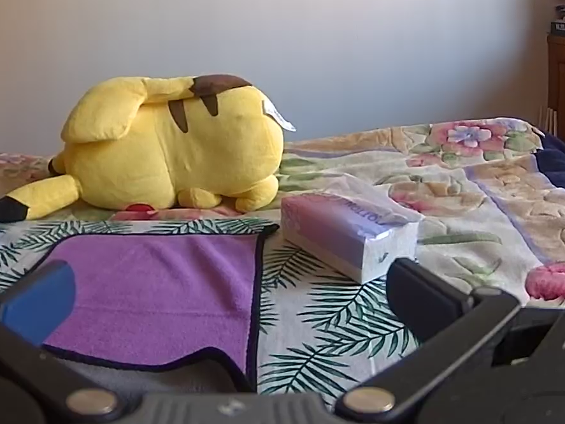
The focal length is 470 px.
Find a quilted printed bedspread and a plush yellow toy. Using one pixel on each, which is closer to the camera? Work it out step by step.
Quilted printed bedspread: pixel (497, 224), depth ≈ 57.4 cm
Plush yellow toy: pixel (186, 141), depth ≈ 74.4 cm
Depths: 57.4 < 74.4
Answer: quilted printed bedspread
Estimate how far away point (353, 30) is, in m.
1.612
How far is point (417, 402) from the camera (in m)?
0.056
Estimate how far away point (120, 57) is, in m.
1.738
